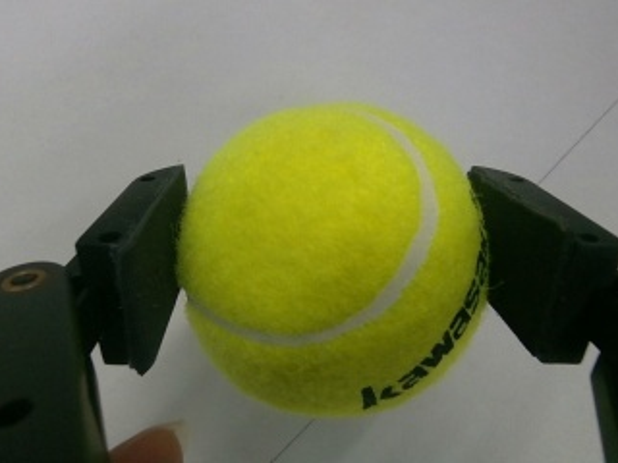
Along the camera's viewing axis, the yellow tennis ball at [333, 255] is 7.7 cm out.
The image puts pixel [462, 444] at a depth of 14.8 cm.
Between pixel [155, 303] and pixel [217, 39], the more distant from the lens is pixel [217, 39].
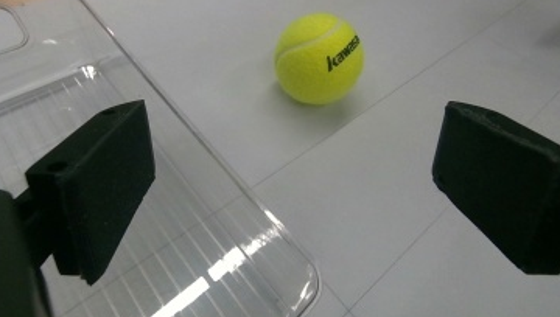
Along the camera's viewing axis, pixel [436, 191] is 23.6 cm out.
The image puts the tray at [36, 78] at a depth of 26.2 cm.
